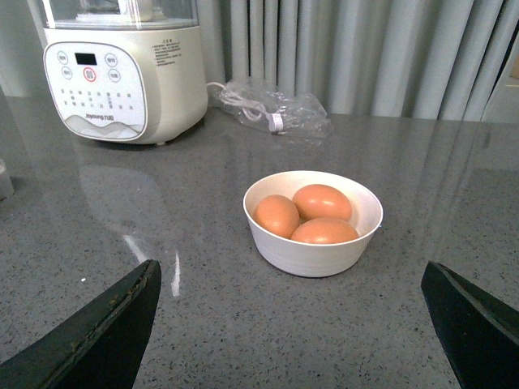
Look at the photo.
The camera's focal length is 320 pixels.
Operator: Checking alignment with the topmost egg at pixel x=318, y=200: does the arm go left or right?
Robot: Right.
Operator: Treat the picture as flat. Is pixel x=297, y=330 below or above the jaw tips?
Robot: Below.
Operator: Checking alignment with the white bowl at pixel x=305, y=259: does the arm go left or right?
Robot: Right.
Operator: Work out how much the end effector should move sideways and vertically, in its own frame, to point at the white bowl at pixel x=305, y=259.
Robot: Right by 2.5 centimetres, down by 8.9 centimetres.
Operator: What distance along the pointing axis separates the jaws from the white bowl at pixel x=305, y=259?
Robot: ~10.9 centimetres.
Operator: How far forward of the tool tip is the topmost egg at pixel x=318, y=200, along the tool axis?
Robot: ~17.8 centimetres.
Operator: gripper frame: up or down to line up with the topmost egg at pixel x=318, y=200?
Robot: Down.
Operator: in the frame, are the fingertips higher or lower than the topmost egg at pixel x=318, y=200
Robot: Lower.
